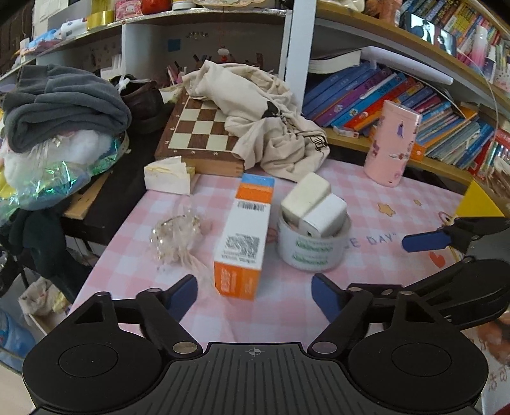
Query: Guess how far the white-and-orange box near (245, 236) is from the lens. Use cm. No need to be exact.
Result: 22
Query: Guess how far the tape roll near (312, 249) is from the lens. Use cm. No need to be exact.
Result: 23
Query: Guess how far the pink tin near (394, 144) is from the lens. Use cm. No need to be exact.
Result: 38
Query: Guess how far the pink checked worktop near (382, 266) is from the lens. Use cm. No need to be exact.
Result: 27
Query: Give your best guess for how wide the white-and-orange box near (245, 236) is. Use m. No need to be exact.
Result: 0.04
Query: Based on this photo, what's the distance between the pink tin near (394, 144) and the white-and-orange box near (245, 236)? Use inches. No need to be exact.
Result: 14
